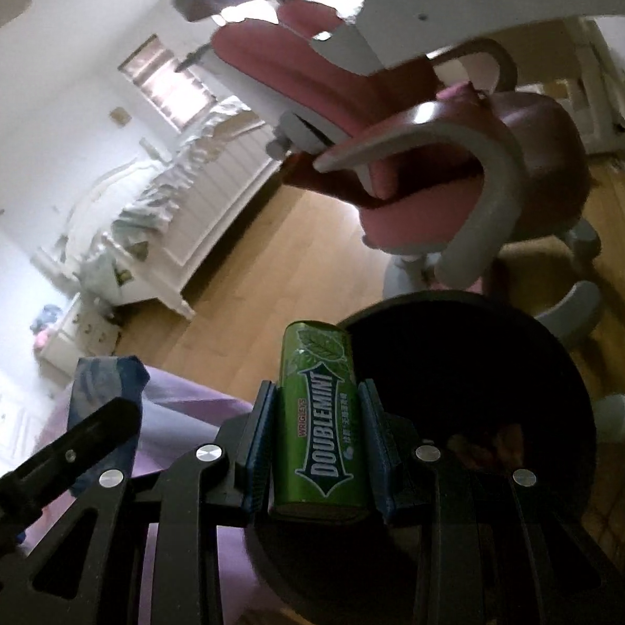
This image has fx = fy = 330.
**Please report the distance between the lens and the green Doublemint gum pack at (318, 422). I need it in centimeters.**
10.0 cm

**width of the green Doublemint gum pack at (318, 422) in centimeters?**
2.7 cm

